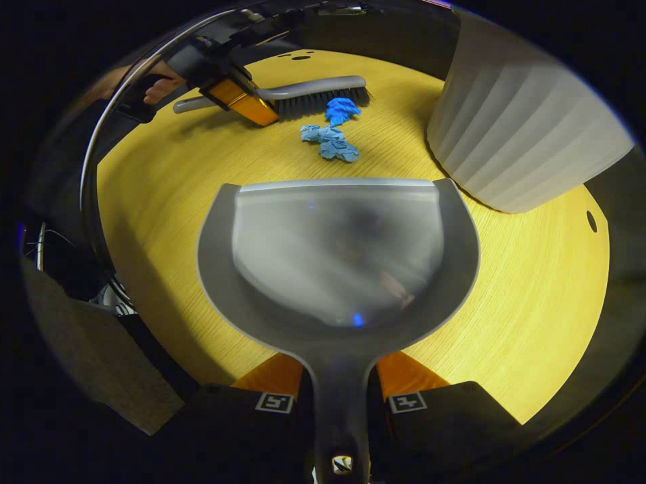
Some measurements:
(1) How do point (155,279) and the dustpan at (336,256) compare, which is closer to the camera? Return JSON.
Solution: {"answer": "dustpan at (336,256)"}
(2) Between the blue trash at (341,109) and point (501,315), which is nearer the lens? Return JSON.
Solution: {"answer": "point (501,315)"}
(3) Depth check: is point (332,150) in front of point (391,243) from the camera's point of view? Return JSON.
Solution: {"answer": false}
